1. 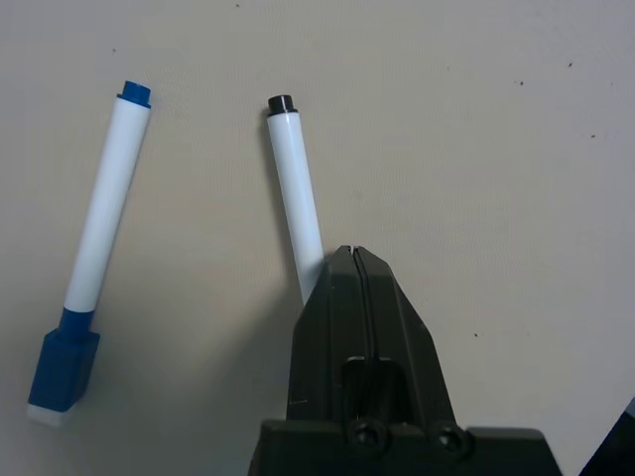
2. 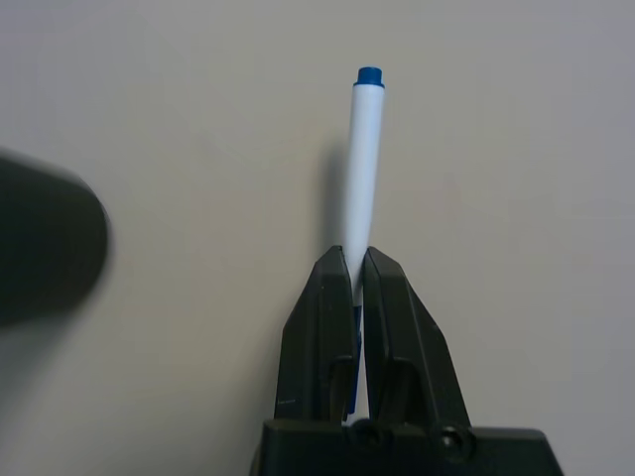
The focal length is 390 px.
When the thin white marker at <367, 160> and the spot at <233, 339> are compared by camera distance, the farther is the spot at <233, 339>.
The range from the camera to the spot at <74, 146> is 16.3 centimeters.
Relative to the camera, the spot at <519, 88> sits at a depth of 14.2 centimeters.
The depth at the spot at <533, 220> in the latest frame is 13.7 centimeters.
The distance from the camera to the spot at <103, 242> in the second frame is 15.3 centimeters.
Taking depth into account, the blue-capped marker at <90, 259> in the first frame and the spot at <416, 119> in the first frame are 11.8 centimeters apart.
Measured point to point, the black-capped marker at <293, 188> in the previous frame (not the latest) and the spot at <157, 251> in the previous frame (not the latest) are 5.3 centimeters apart.
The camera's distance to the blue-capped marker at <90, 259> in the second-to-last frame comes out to 12.8 centimeters.
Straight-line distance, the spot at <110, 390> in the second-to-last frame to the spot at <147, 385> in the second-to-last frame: 1.4 centimeters.
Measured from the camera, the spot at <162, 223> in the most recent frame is 15.5 centimeters away.
